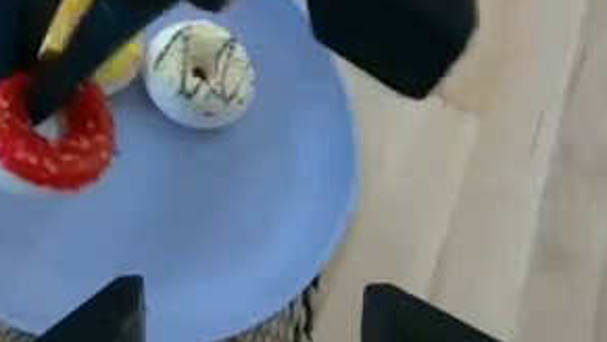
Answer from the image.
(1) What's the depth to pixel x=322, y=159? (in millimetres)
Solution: Depth: 296 millimetres.
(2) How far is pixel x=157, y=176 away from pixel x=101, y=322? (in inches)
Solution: Looks like 7.6 inches.
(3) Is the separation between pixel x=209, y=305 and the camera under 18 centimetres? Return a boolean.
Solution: False
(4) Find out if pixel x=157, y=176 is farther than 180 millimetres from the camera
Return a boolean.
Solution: True
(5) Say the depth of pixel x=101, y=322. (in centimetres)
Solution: 8.3 centimetres, roughly.
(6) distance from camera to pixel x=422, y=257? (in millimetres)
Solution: Looks like 325 millimetres.
